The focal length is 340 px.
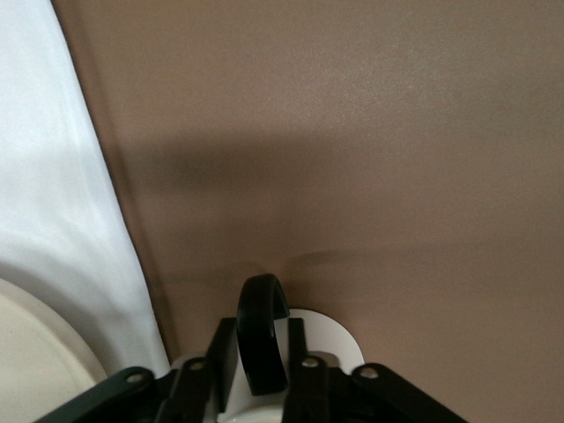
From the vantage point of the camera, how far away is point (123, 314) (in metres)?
0.21

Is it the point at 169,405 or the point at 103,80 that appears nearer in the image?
the point at 169,405

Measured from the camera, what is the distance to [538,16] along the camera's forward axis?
166 millimetres

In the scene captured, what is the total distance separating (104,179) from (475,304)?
0.23 m

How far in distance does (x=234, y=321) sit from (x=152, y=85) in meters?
0.13

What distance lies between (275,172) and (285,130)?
23 mm

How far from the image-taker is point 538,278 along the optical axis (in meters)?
0.20

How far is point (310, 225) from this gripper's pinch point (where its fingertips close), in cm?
6.6

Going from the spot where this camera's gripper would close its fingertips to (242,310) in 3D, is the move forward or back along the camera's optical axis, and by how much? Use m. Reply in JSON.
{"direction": "back", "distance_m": 0.022}

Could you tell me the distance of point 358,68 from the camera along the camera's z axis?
174 millimetres

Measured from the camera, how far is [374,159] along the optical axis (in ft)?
0.61

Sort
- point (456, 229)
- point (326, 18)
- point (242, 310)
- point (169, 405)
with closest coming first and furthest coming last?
point (169, 405) < point (242, 310) < point (326, 18) < point (456, 229)

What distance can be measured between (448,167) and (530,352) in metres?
0.13

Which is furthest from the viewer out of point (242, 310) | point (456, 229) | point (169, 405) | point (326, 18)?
point (456, 229)

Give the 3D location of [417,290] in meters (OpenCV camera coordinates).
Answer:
(0.079, 0.046, 0.202)

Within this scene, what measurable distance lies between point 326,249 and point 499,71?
0.424 ft

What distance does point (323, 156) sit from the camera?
0.608 ft

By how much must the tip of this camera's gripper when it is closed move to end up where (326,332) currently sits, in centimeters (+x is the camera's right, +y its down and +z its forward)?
(3.5, 0.9, 3.1)

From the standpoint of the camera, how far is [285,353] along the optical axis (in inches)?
5.68

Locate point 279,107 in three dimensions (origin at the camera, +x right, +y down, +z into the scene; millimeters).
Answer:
(-2, -55, 180)

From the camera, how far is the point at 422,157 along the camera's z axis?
18.4cm

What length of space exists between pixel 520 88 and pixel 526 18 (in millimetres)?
32

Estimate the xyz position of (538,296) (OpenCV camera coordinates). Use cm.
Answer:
(15.1, 5.0, 20.1)

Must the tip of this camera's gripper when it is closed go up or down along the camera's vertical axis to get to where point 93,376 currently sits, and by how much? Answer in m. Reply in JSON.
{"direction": "down", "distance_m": 0.038}

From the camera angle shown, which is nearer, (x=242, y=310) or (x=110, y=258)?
(x=242, y=310)

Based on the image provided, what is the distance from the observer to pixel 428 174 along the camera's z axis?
18.6 centimetres

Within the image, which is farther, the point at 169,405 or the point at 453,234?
the point at 453,234
